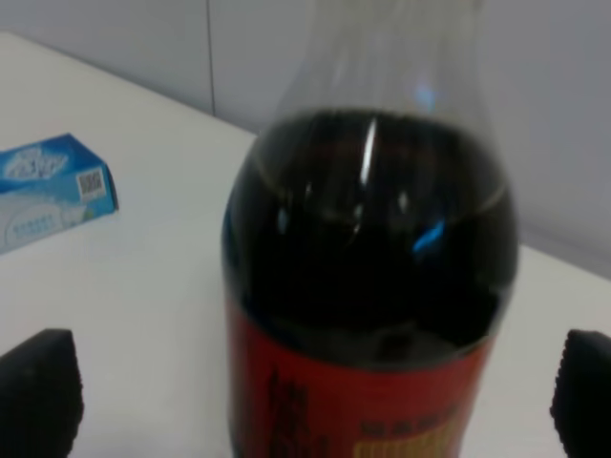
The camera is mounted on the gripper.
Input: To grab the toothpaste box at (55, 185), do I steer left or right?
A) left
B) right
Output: A)
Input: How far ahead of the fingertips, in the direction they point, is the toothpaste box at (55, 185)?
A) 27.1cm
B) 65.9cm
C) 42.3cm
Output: A)
